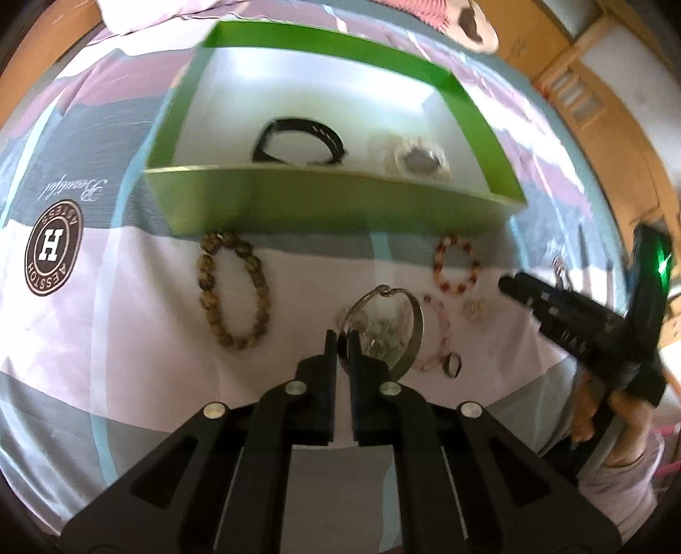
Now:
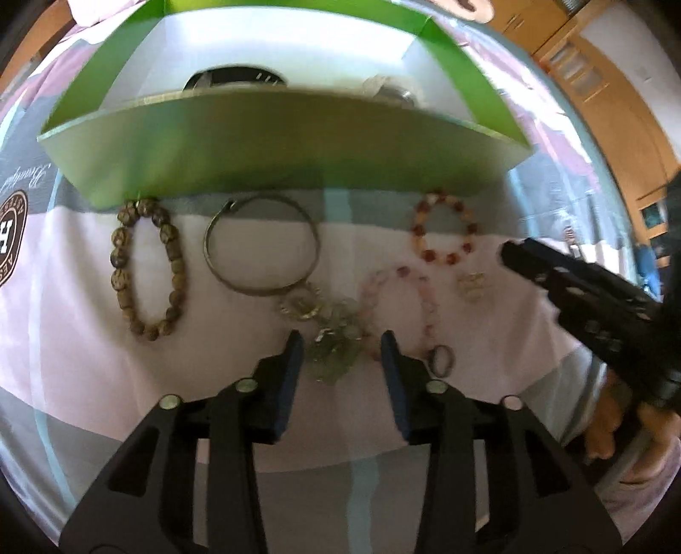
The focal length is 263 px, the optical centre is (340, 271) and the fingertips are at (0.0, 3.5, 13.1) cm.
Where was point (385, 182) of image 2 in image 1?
[414, 227]
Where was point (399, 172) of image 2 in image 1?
[423, 221]
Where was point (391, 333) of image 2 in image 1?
[419, 344]
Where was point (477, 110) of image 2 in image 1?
[485, 165]
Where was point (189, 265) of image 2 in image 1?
[271, 290]
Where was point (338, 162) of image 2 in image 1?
[380, 215]
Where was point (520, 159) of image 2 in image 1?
[518, 210]
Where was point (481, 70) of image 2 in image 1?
[491, 130]
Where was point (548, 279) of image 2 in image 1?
[534, 302]
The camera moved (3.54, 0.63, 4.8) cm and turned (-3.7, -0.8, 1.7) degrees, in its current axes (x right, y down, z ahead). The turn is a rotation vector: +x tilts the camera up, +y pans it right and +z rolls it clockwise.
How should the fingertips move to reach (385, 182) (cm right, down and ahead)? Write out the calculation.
Match in image 1: (414, 227)
Lens distortion: too large to triangulate
Depth by eye ≈ 15.5 cm
Right of the camera ≈ 2.8 cm
Down from the camera ≈ -5.5 cm
Offset = (right, down, depth) - fingertips = (2.8, -5.5, 15.5) - (0.0, 3.5, 13.1) = (2.8, -9.0, 2.4) cm
Between the fingers? no
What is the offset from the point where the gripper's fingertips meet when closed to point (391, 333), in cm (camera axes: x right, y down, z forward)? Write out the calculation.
Match in image 1: (419, 344)
Lens distortion: too large to triangulate
Depth by eye ≈ 11.6 cm
Right of the camera ≈ 2.3 cm
Down from the camera ≈ 2.9 cm
Offset = (right, down, depth) - fingertips = (2.3, 2.9, 11.6) - (0.0, 3.5, 13.1) = (2.3, -0.6, -1.5) cm
Between the fingers? maybe
